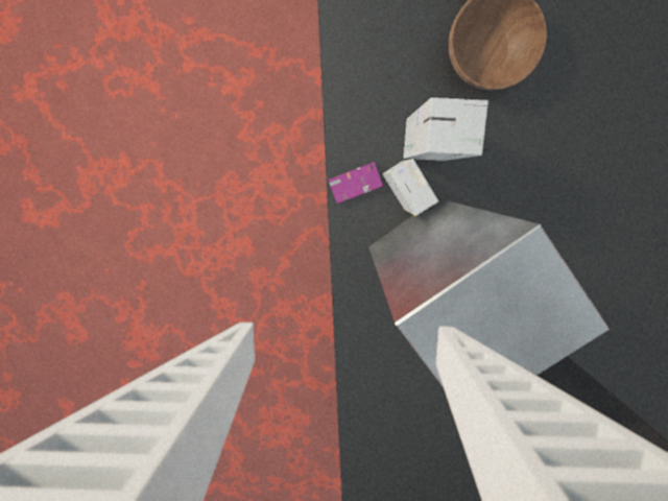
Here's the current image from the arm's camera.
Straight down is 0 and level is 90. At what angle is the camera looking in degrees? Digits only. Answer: 11
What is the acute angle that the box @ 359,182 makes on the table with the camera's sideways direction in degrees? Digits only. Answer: 21
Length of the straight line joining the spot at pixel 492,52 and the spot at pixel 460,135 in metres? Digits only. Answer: 0.17
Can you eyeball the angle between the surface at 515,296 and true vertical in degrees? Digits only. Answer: 90
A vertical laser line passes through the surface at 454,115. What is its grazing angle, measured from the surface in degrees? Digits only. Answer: 90
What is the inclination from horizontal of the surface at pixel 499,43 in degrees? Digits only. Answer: 0
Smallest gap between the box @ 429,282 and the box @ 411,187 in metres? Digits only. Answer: 0.01
